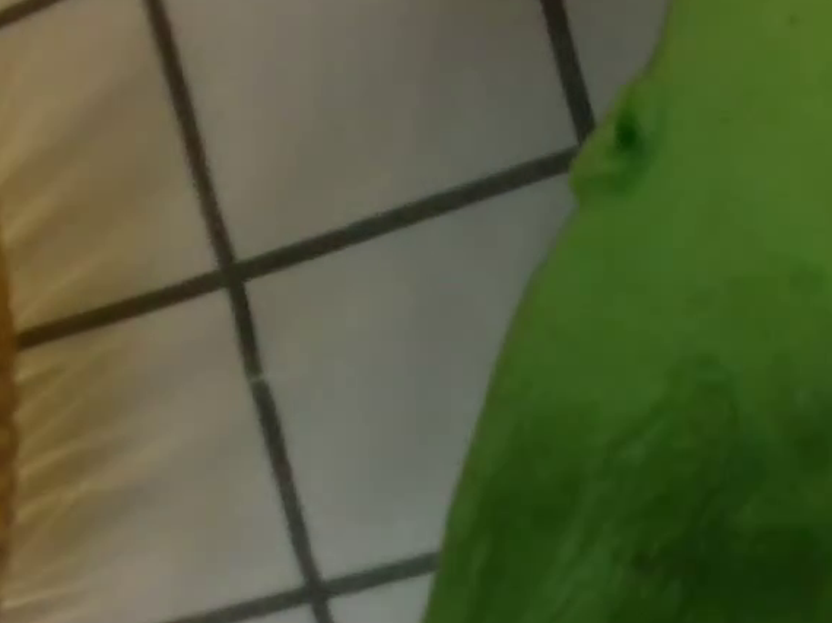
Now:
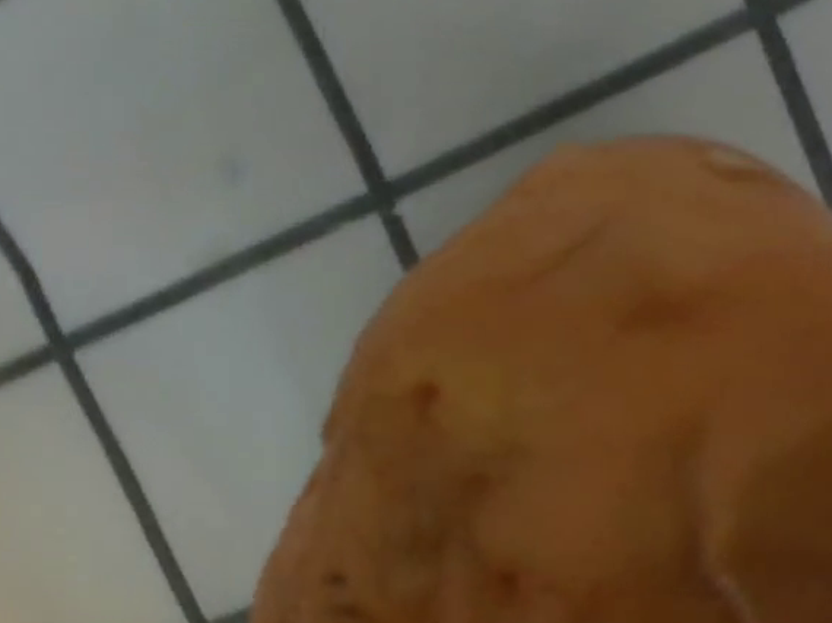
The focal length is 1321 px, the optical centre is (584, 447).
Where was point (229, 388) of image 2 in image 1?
out of view
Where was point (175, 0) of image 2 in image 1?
out of view
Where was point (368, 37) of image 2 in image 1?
out of view
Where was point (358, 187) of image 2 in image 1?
out of view
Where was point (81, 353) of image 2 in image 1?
out of view
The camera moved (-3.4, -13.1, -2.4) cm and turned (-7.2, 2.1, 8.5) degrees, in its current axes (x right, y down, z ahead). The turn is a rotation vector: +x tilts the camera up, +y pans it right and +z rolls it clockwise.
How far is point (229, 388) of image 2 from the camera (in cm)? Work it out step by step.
Same point in image 1: out of view, so can't triangulate
Depth ≈ 16.5 cm
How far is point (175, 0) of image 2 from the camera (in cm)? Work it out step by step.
Same point in image 1: out of view, so can't triangulate
Depth ≈ 15.5 cm
